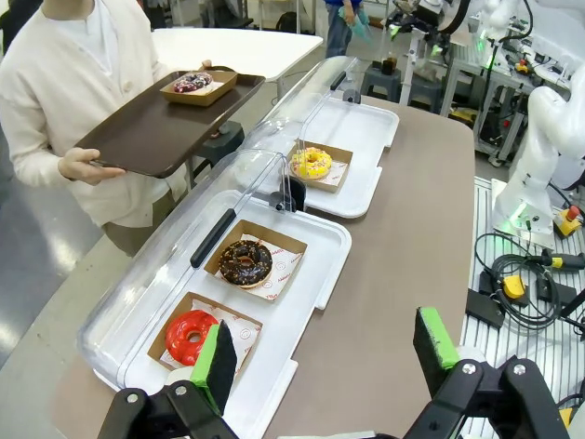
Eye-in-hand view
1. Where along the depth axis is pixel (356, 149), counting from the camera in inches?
33.0
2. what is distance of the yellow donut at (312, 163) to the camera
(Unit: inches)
29.7
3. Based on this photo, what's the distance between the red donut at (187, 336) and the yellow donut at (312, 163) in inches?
18.1
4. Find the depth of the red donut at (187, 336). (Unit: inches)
18.9
